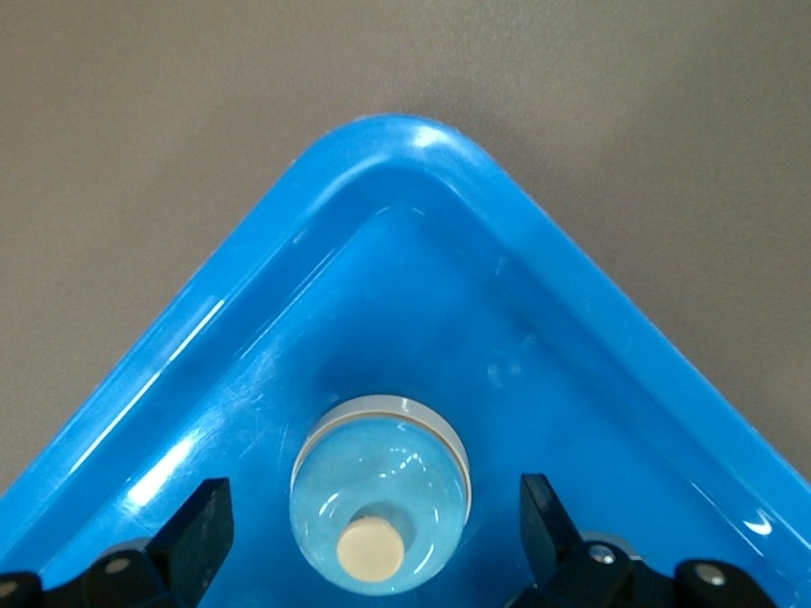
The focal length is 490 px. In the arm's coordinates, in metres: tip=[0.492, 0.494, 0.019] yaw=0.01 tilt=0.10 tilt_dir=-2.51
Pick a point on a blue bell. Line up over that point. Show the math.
Blue bell: pixel (382, 487)
Going straight down, the gripper lands at: (376, 484)
Offset right in the picture ≈ 0.006 m
Offset up in the picture ≈ 0.017 m
Picture right, in the arm's axes = (cos(yaw), sin(yaw)) = (cos(0.01), sin(0.01)) = (1.000, 0.010)
Picture up, in the arm's axes = (-sin(yaw), cos(yaw)) = (-0.010, 1.000)
Move = offset right × picture right + offset up × picture up = 0.006 × (1.000, 0.010) + 0.017 × (-0.010, 1.000) = (0.006, 0.017) m
Target = tip + move = (0.492, 0.494) + (0.006, 0.017) = (0.498, 0.511) m
Length of the move = √(0.006² + 0.017²) = 0.018 m
Already lined up (within 0.02 m)? 0.018 < 0.02, so yes
